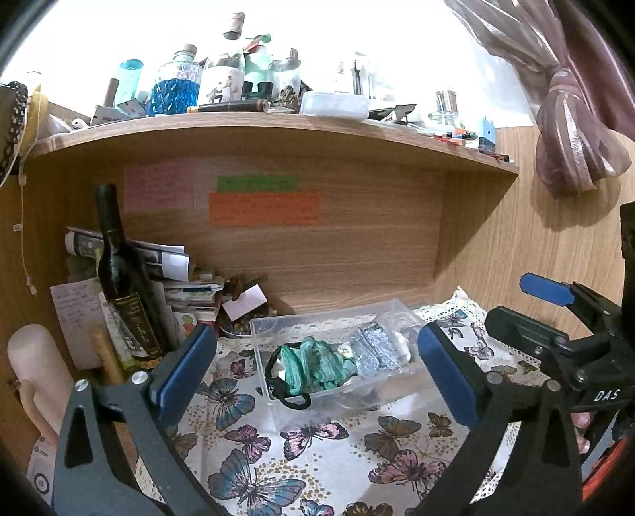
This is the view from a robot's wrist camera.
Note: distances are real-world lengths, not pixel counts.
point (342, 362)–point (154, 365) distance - 255 mm
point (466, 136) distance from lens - 269 mm
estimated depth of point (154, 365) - 252 mm
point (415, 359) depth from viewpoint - 359 mm
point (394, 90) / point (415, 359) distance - 561 mm
